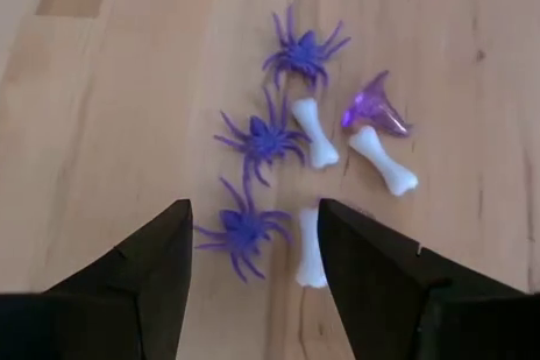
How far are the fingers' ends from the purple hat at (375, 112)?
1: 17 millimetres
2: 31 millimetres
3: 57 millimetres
3: 57 millimetres
